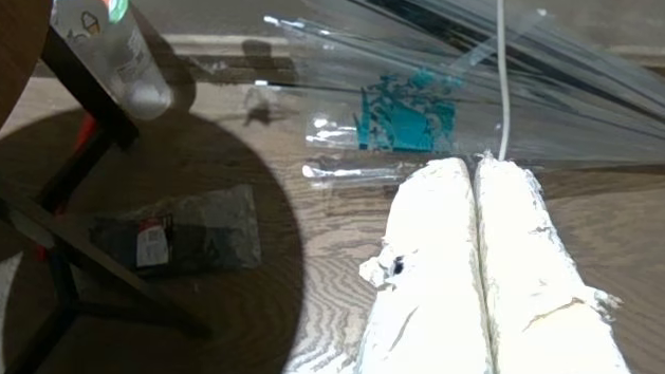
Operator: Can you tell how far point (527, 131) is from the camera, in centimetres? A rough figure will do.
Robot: 71 cm
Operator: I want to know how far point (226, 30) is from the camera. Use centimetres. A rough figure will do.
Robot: 87 cm
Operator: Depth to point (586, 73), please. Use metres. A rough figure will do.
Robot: 0.68 m
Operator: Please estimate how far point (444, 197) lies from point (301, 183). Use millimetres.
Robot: 751 mm
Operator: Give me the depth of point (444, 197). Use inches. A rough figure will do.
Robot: 4 in
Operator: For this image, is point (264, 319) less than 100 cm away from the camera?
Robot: Yep
